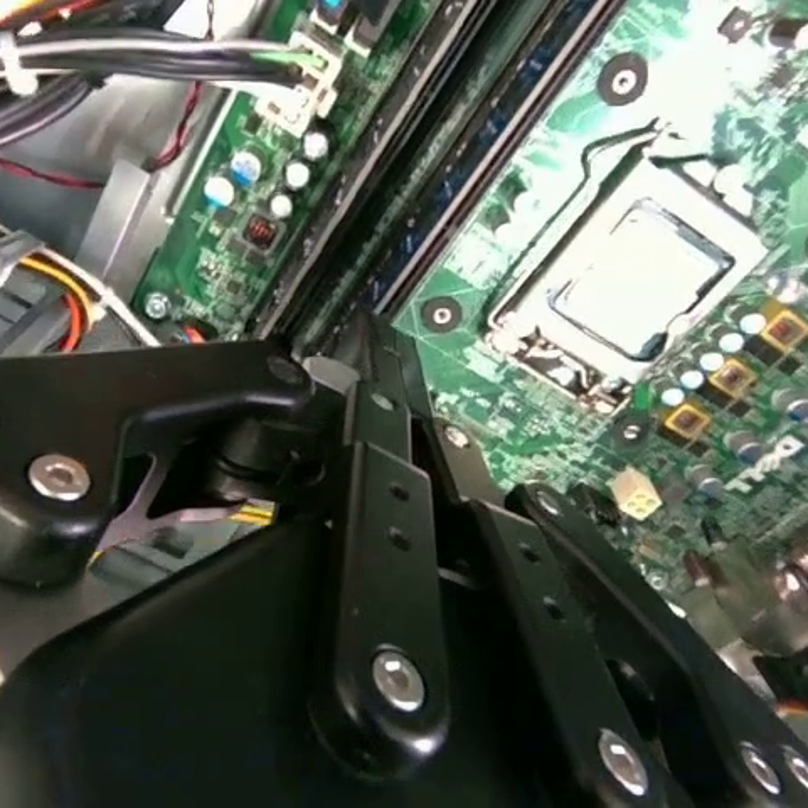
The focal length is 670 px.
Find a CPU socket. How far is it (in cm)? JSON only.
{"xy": [637, 260], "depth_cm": 18.0}
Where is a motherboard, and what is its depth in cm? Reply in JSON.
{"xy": [637, 318], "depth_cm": 18.9}
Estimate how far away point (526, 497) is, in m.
0.12
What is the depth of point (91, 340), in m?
0.22
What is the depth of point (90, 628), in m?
0.07
